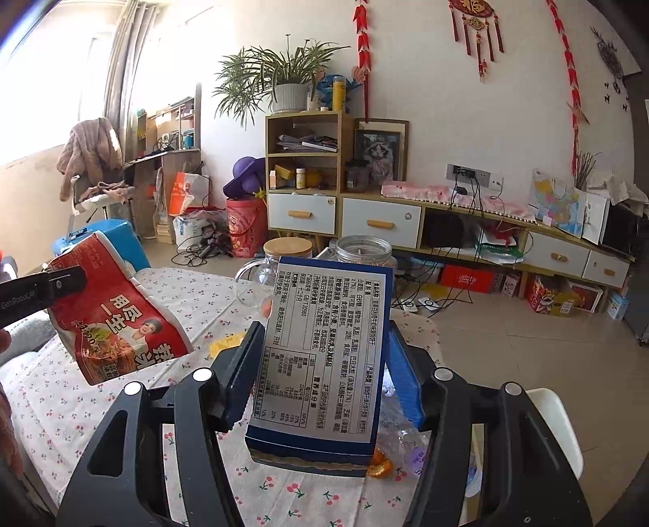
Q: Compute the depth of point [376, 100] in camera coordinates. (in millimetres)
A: 1138 millimetres.
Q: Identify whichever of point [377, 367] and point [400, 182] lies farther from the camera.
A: Point [400, 182].
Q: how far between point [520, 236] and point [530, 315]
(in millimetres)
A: 392 millimetres.
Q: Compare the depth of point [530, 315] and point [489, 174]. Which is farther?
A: Point [489, 174].
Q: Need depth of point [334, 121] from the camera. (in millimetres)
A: 1168 millimetres.
